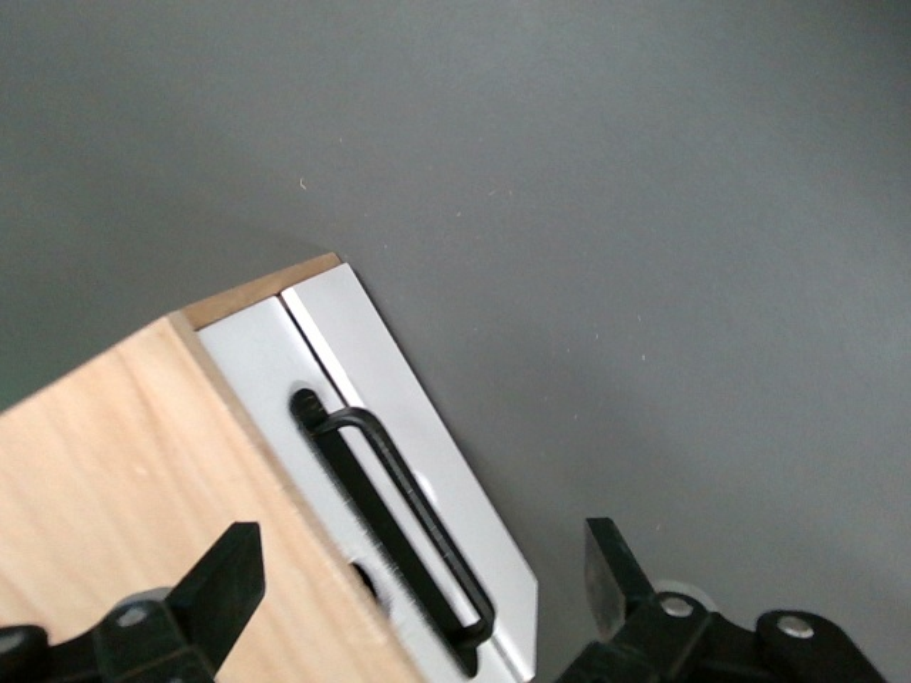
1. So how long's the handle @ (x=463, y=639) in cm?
16 cm
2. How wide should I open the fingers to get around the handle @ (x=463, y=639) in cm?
4 cm
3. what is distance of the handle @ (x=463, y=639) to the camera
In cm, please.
33 cm
